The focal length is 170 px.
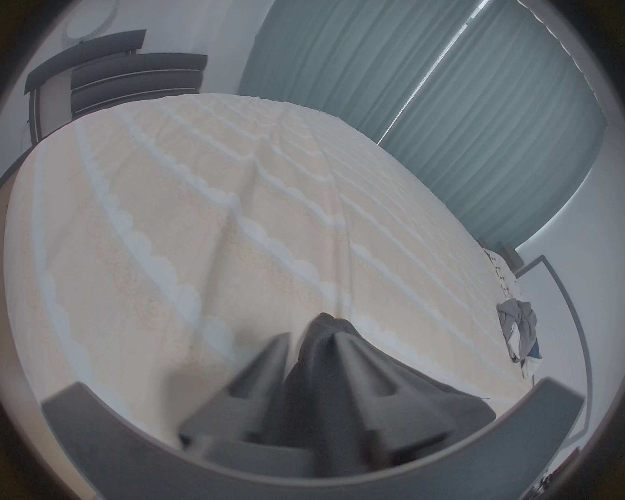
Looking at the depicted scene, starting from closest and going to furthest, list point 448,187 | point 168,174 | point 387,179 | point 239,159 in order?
point 168,174, point 239,159, point 387,179, point 448,187

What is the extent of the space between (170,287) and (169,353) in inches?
1.43

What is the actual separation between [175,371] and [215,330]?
31 millimetres

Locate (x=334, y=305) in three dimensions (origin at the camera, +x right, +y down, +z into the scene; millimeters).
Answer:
(17, 42, 125)

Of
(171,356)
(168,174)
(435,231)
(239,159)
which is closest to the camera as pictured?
(171,356)

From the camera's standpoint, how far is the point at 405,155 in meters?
1.167

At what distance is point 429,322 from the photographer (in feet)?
0.565

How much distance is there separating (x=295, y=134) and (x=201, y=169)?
0.247m

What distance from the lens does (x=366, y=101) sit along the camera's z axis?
1.048m

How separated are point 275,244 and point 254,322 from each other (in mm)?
62

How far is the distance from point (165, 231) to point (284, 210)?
0.336 feet

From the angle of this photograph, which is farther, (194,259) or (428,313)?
(428,313)

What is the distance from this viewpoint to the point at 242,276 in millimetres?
105

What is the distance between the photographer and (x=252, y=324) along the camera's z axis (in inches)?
3.62

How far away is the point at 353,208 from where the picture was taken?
0.228m

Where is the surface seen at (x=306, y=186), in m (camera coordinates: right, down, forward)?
(-0.007, -0.079, 0.202)

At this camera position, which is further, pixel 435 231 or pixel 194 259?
pixel 435 231

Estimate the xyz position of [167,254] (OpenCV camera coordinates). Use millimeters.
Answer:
(-92, 3, 87)

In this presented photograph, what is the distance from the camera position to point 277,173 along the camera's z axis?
0.192 metres

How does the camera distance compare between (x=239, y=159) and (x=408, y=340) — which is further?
(x=239, y=159)

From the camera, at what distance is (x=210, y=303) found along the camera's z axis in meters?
0.086

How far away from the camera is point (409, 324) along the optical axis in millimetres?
155

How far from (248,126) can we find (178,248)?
26.1 centimetres
